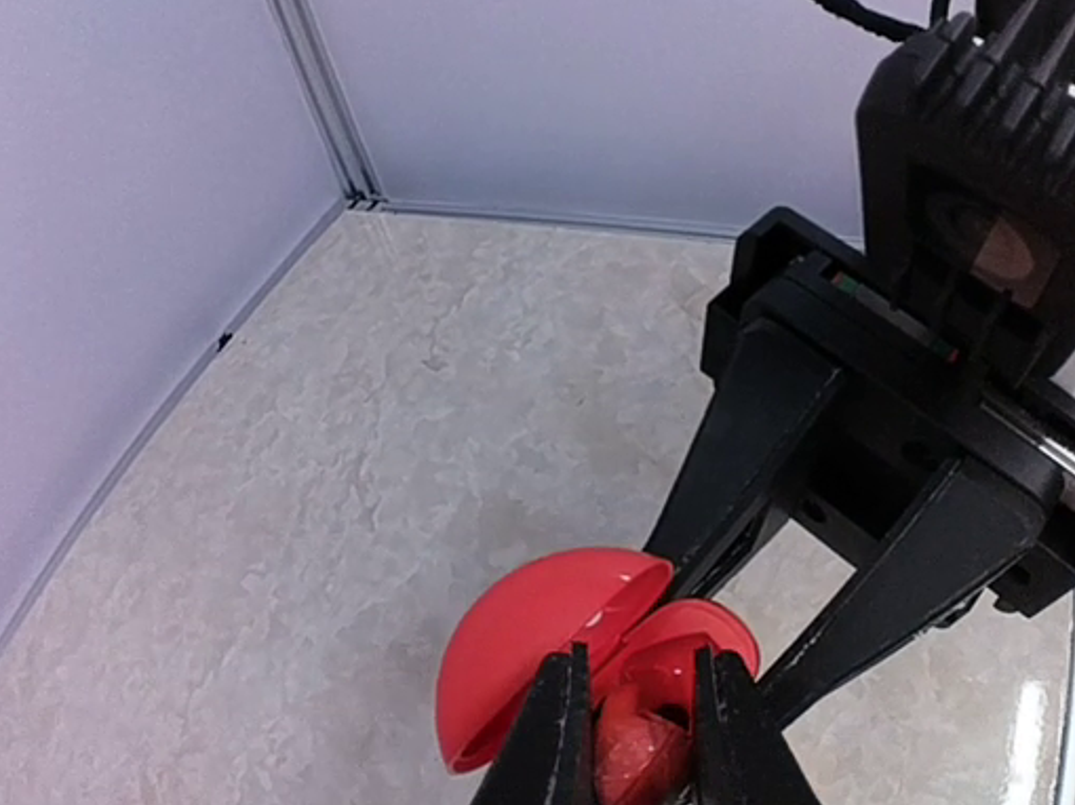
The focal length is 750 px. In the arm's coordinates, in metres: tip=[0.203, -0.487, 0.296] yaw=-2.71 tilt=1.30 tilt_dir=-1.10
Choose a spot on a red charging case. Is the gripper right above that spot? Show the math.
Red charging case: at (593, 595)
Spot straight below the gripper: (639, 681)
Offset right in the picture ≈ -0.005 m
Offset up in the picture ≈ 0.011 m
Picture right, in the arm's axes = (cos(yaw), sin(yaw)) = (cos(-2.71), sin(-2.71)) = (-0.908, -0.418)
Picture up, in the arm's axes = (-sin(yaw), cos(yaw)) = (0.418, -0.908)
Move = offset right · picture right + offset up · picture up = -0.005 · (-0.908, -0.418) + 0.011 · (0.418, -0.908) = (0.009, -0.008) m
Goal = tip + move = (0.203, -0.487) + (0.009, -0.008) = (0.212, -0.495) m
Length of the move = √(0.009² + (-0.008)²) = 0.012 m
Lined up (within 0.02 m)? 0.012 < 0.02, so yes
